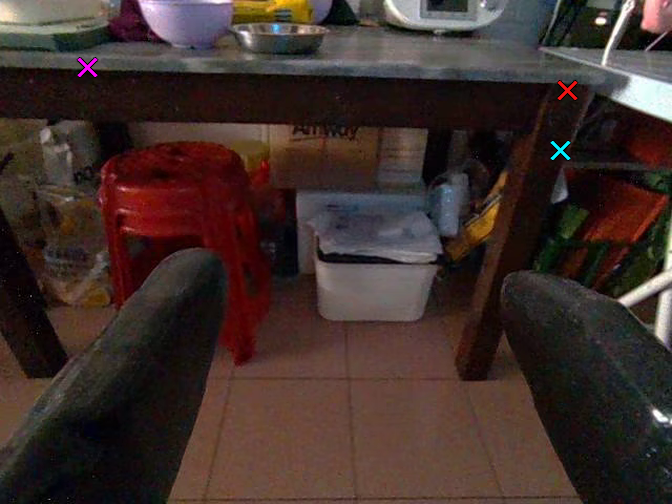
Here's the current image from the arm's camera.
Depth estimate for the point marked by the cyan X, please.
~703 mm
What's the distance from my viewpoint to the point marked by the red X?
~645 mm
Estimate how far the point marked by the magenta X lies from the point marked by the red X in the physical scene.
~702 mm
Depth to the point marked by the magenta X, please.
~587 mm
